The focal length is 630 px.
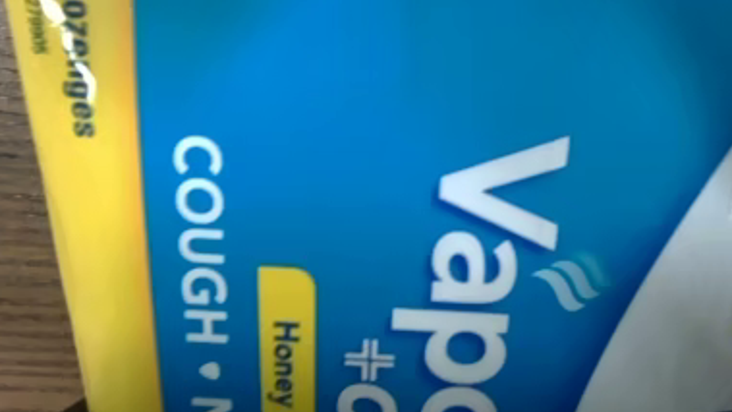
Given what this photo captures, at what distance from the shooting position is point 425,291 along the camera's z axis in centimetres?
6.0

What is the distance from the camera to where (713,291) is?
59mm

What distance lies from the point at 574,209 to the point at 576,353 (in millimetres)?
16

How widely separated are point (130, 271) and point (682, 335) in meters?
0.055

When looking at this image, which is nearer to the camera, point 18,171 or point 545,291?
point 545,291

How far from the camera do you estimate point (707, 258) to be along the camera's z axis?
0.191 feet

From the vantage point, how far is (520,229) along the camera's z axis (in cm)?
5.8

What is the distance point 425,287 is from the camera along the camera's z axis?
6.0 centimetres

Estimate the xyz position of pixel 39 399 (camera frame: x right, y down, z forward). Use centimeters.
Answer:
(-5.3, 3.2, 11.0)

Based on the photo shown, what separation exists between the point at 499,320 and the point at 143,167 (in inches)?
1.42

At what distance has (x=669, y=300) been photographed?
0.060 metres

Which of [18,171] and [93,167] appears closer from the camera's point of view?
[93,167]

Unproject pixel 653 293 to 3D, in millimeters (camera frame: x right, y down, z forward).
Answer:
(28, 9, 60)

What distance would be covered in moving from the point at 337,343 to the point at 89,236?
2.5 centimetres

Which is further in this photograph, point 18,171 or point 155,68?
point 18,171

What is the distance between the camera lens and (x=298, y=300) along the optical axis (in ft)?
0.203

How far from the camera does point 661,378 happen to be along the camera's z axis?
2.50 inches

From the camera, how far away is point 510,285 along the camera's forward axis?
6.0 cm

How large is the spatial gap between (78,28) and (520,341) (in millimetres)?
49

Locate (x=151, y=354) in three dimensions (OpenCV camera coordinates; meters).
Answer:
(-0.021, 0.015, 0.066)

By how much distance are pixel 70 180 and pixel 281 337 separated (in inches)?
0.95
